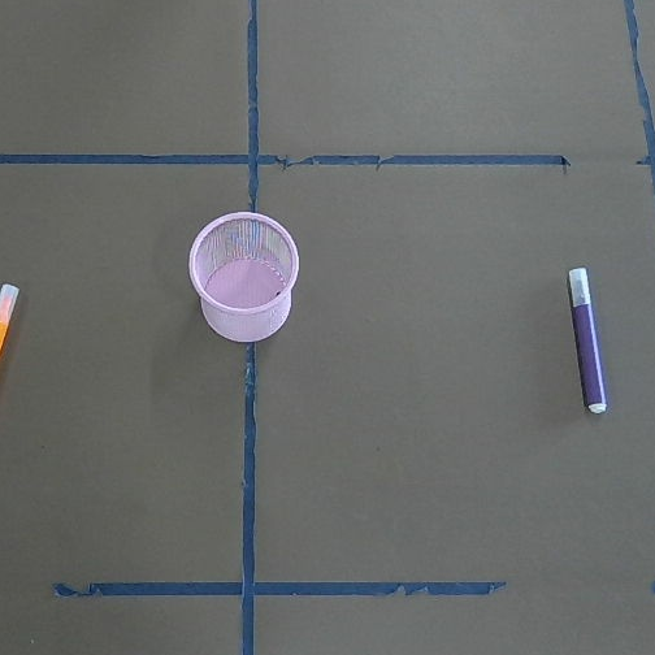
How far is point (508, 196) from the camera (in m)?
0.889
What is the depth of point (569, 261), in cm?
86.2
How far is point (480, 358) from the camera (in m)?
0.827
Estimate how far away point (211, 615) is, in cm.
74.7
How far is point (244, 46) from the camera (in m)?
0.941
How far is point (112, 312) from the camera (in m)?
0.845
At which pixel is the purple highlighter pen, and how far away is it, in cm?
(589, 354), 82.5 cm
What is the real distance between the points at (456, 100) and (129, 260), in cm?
36.9
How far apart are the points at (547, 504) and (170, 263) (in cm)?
40.0
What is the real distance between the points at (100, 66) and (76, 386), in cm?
33.5
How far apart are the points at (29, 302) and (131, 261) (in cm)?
10.1
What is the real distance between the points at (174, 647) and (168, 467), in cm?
14.6
